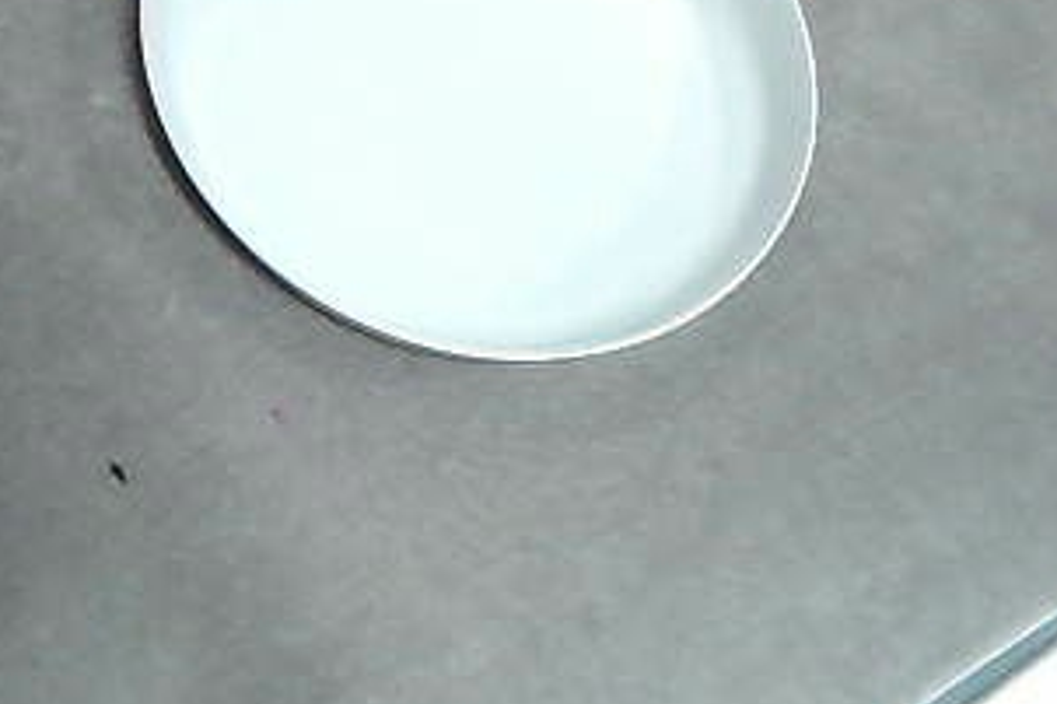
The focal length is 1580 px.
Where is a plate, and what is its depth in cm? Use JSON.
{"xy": [477, 61], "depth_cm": 44.3}
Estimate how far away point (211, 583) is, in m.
0.382
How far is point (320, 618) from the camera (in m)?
0.384
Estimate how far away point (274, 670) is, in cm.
37.8
